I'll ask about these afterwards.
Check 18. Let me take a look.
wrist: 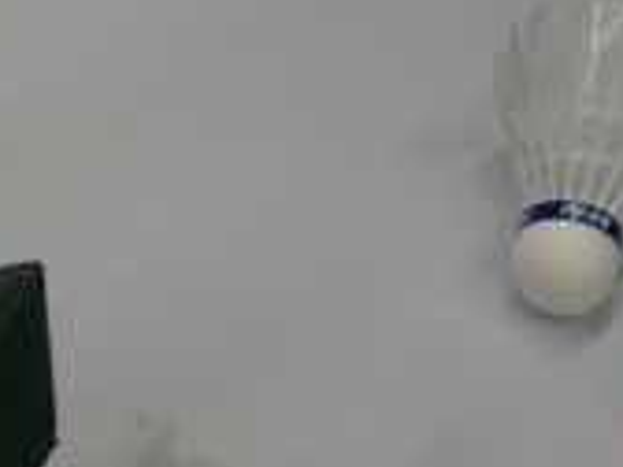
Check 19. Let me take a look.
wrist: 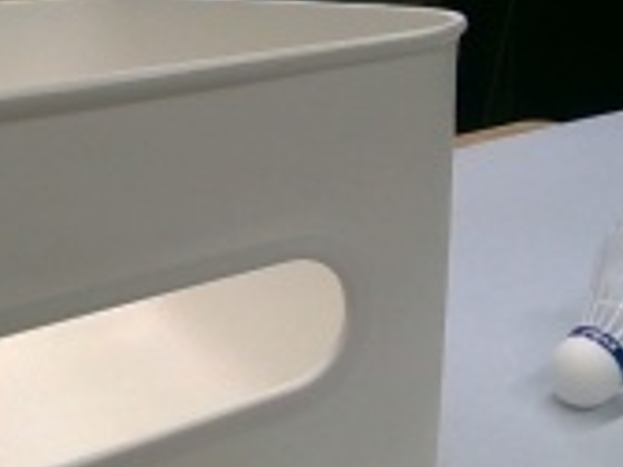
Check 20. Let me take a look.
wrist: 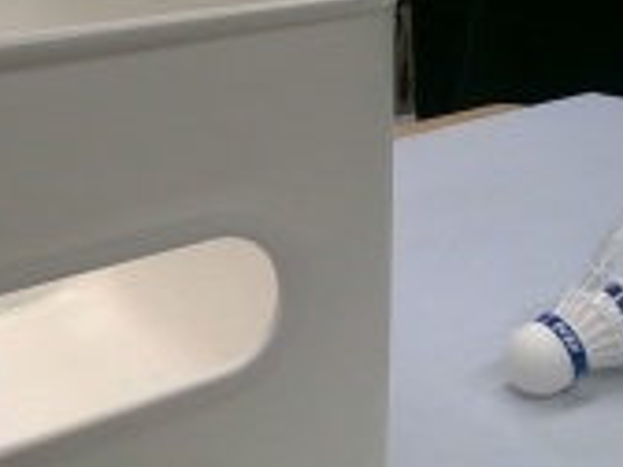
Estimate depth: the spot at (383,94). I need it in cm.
15.7
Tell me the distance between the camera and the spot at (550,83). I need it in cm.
148.3
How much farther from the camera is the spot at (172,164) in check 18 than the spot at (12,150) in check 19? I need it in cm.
15.1
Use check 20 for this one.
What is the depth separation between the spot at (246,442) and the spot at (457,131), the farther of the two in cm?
49.3
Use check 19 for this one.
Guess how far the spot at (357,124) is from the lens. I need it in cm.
14.5
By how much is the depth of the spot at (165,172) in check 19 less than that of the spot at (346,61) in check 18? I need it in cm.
18.7
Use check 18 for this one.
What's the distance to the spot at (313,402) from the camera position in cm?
18.8
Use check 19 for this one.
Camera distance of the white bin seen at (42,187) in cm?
11.5
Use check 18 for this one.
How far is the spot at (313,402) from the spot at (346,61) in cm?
16.3
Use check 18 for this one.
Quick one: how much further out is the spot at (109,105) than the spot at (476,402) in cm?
10.4
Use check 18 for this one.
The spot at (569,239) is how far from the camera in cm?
19.5
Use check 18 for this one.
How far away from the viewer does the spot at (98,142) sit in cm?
27.3
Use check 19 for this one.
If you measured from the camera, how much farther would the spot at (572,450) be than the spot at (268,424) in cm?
12.0
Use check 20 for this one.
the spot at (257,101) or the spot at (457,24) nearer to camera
spot at (257,101)
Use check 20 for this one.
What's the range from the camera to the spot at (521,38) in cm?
151.5
